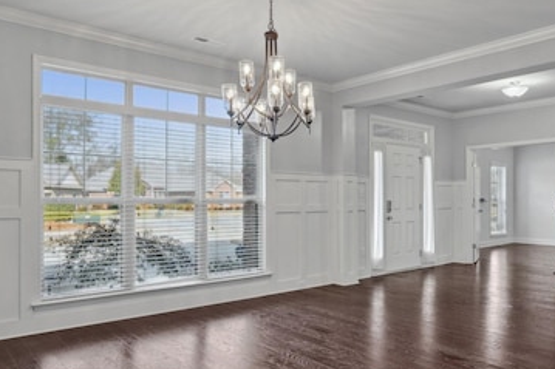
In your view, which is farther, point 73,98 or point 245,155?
point 245,155

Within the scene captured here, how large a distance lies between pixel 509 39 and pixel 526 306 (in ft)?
9.20

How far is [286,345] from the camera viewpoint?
373 centimetres

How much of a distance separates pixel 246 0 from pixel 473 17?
1.93 metres

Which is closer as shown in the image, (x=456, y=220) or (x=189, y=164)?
(x=189, y=164)

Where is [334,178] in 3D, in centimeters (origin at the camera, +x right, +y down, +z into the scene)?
(80, -8, 639)

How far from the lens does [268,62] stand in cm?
360

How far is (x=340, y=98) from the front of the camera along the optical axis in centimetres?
638

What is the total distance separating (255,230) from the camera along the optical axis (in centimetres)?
574

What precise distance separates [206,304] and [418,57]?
3.61 metres

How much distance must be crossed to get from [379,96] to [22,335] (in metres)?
4.60

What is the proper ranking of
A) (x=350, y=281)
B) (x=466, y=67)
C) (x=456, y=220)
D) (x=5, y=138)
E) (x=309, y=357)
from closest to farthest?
(x=309, y=357), (x=5, y=138), (x=466, y=67), (x=350, y=281), (x=456, y=220)

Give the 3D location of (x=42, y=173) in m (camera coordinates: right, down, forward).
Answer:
(-2.09, -0.09, 4.29)

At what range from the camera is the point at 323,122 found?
6381 millimetres

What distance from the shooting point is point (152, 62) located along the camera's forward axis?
4.94 meters

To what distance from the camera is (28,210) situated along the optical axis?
4.19 m

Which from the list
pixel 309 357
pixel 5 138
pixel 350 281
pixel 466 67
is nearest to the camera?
pixel 309 357

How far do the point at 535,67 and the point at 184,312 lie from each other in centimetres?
426

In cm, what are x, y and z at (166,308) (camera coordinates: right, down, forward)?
(-116, 130, 491)

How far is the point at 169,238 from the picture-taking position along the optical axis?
16.5ft

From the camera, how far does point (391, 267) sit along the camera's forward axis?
7.35 meters

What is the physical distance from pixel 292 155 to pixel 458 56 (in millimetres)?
2281
